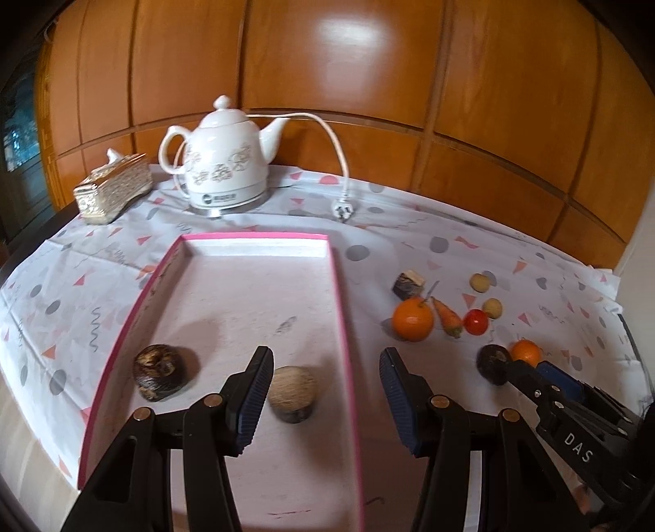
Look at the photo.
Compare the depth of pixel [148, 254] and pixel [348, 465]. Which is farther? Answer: pixel [148, 254]
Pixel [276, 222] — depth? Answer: 0.347m
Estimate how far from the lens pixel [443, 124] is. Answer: 0.364m
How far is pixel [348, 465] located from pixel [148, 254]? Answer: 0.347m
